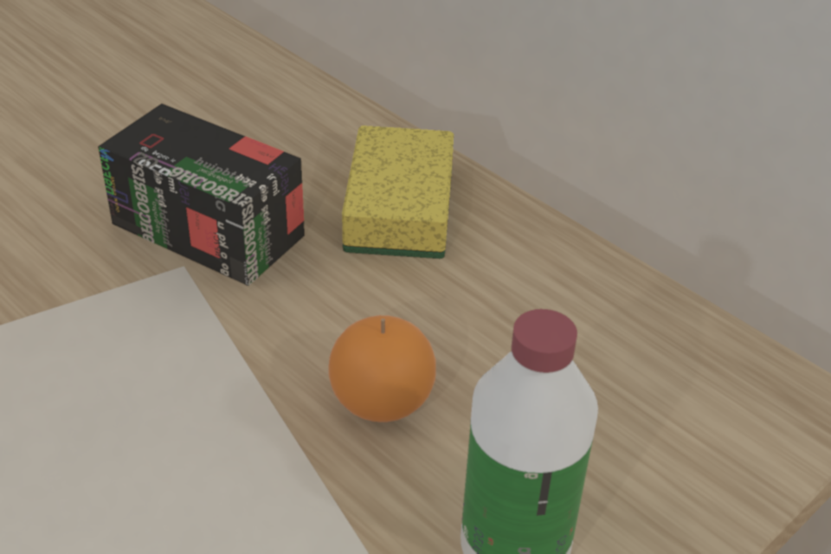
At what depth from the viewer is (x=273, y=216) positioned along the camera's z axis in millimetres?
792

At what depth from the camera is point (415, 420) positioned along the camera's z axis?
0.709 m

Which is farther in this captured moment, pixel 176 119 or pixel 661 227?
pixel 661 227

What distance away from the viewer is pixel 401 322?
69.1cm

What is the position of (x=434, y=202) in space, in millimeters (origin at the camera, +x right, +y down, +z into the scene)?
(13, -53, 816)

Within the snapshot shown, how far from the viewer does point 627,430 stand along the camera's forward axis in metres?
0.707

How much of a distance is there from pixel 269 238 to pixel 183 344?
0.098 metres

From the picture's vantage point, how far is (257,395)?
0.720 m

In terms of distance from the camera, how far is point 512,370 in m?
0.545

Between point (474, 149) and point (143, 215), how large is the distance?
0.375 meters

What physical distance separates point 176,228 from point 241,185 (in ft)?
0.224

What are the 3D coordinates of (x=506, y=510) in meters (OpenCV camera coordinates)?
(0.046, 0.118, 0.579)

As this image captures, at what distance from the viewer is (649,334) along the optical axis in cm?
77.3

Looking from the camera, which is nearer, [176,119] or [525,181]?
[176,119]

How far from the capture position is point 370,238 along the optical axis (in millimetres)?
817

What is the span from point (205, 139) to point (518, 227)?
23.8 centimetres

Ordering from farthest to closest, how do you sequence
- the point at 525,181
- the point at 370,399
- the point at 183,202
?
the point at 525,181, the point at 183,202, the point at 370,399
